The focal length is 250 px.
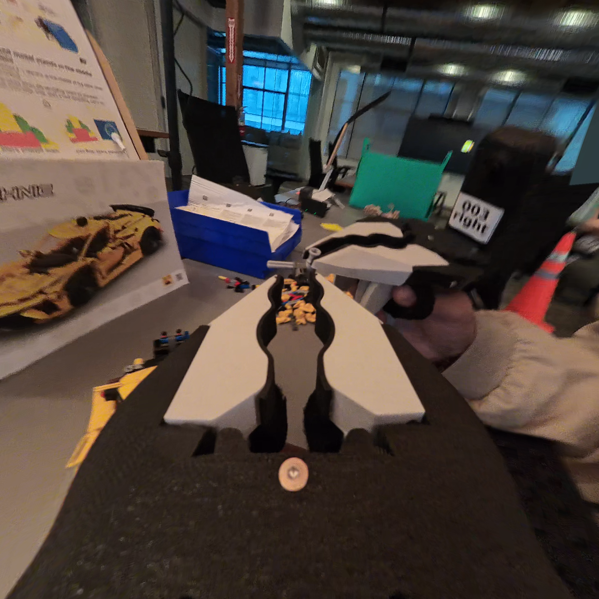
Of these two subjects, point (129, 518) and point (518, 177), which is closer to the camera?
point (129, 518)

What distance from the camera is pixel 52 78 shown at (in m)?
0.289

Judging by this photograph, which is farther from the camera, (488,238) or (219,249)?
(219,249)

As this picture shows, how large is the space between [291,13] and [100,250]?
20.235ft

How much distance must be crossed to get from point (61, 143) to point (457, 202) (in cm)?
43.3

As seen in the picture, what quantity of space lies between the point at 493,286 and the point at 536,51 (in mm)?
5492

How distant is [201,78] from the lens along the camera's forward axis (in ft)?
15.448

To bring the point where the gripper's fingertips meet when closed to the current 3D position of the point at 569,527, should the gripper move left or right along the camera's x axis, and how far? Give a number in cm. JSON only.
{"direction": "right", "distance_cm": 20.3}

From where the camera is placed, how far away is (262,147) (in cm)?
491.6

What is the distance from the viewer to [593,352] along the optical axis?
0.911 feet

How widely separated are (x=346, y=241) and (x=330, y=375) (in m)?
0.116

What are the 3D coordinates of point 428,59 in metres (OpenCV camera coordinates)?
(2.309, -4.301, 4.509)

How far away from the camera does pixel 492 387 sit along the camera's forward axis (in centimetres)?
25.0

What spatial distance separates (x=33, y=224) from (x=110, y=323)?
0.465ft

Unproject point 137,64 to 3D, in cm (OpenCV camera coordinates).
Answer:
(-234.1, -340.7, 363.7)

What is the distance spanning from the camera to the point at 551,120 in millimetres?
4788

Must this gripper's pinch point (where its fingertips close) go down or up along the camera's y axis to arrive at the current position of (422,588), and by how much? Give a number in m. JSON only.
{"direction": "down", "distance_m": 0.057}

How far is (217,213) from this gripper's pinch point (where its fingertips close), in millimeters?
522

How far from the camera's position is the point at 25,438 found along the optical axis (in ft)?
0.686

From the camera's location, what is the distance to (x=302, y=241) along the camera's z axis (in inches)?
28.64

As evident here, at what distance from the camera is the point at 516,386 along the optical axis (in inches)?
9.70

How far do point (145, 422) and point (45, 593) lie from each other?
0.091 feet

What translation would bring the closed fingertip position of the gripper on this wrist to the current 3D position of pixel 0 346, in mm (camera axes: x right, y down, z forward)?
(-284, 59, 86)

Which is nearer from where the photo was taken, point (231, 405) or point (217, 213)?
point (231, 405)

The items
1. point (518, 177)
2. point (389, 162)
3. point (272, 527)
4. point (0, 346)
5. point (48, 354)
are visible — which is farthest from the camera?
point (389, 162)

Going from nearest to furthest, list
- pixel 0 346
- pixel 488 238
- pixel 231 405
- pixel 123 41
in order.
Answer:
pixel 231 405, pixel 488 238, pixel 0 346, pixel 123 41

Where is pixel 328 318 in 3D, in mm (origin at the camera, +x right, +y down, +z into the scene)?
(12, 7, 100)
